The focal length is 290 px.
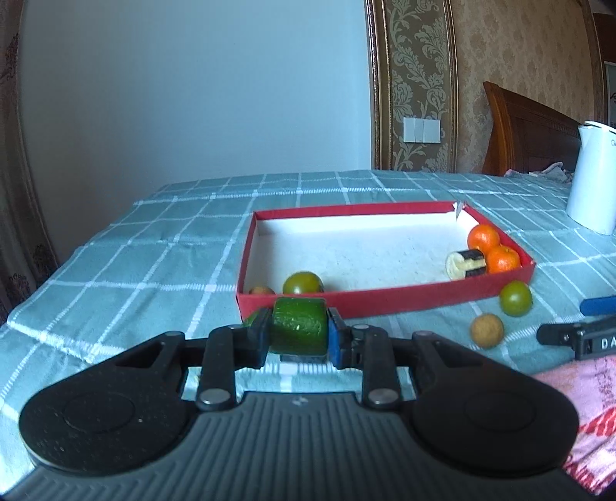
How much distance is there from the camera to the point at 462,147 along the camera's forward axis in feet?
3.42

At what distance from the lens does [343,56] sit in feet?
2.59

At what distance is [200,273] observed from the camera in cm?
32.1

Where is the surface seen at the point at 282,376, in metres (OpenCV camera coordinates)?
(-0.012, 0.095, 0.190)

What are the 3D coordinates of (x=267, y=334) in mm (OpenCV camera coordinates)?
(-14, 40, 122)

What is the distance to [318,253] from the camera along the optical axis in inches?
13.36

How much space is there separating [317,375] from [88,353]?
0.679 feet

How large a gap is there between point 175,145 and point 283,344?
85.8 cm

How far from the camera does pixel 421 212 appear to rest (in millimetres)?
399

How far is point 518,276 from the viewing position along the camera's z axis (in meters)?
0.23

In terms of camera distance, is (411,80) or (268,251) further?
(411,80)

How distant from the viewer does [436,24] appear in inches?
29.36

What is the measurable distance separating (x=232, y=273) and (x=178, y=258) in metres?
0.09

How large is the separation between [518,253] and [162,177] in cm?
93.5

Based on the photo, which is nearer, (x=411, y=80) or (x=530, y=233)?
(x=530, y=233)

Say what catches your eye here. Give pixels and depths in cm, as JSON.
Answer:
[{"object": "small brown fruit", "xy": [261, 290], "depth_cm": 24.0}, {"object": "green chunk", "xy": [297, 330], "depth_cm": 13.2}, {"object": "green round fruit", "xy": [303, 283], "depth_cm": 24.0}, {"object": "desk", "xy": [154, 251], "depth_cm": 37.0}, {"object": "red tray", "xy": [385, 299], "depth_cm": 22.7}]

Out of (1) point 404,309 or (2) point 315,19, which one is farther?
(2) point 315,19

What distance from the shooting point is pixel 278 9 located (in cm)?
68.3
